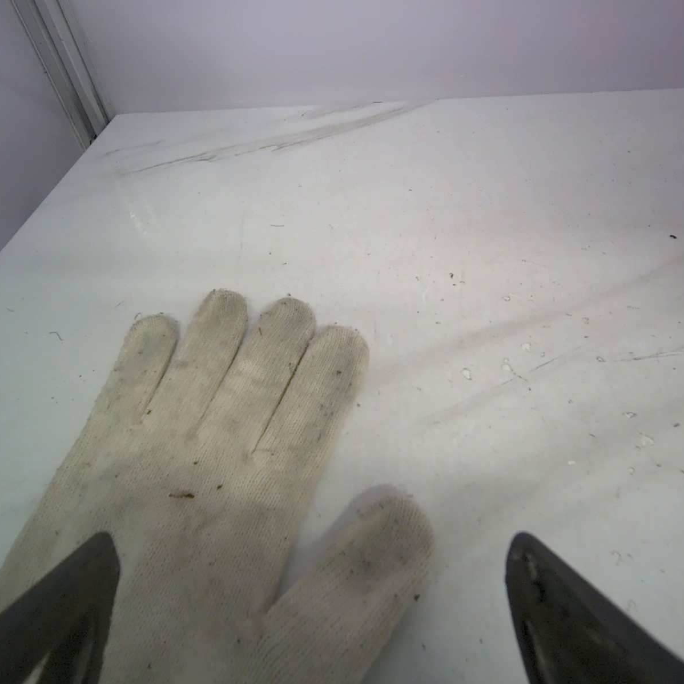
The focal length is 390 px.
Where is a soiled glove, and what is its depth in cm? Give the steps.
Location: (197, 458)
Endpoints: (82, 431), (406, 606)
Span in pixels = sqrt((406 - 82)^2 + (606 - 431)^2) = 368 px
Actual span: about 14.4 cm
Distance from the camera = focal length * actual span / span in pixels = 390 * 14.4 / 368 = 15.3 cm
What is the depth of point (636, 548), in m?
0.130
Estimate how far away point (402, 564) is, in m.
0.128
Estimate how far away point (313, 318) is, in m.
0.201
